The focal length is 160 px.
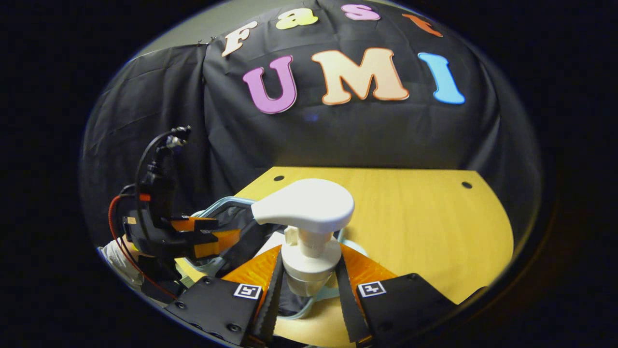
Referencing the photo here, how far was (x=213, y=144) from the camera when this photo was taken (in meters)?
0.832

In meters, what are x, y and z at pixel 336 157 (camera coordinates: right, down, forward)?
(0.130, -0.113, 0.728)

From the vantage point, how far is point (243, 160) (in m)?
0.903

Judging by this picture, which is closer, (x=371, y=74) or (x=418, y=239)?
(x=418, y=239)

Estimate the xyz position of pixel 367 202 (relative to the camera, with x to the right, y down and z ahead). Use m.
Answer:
(0.195, 0.091, 0.489)

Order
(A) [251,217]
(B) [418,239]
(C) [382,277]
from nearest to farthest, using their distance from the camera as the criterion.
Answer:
1. (C) [382,277]
2. (B) [418,239]
3. (A) [251,217]

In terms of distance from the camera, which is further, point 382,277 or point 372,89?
point 372,89

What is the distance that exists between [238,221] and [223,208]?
0.103 meters

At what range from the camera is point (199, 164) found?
761mm

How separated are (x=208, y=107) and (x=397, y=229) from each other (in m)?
1.207

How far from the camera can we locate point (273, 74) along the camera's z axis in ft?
1.896

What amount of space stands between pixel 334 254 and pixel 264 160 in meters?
0.827

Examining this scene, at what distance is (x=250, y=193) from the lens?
0.657 metres

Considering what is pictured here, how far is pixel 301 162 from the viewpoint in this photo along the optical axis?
2.623ft

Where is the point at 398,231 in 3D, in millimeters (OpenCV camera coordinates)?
(241, 161, 345)

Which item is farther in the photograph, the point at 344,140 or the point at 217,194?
the point at 217,194

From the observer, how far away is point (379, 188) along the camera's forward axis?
21.36 inches

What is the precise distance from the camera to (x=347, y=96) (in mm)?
560

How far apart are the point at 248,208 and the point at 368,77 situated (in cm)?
74.9

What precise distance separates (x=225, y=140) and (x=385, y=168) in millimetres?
925

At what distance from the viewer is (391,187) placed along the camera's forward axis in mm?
533

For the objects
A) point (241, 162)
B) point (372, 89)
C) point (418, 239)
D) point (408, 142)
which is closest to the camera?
point (418, 239)

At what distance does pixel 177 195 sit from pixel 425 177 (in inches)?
56.53
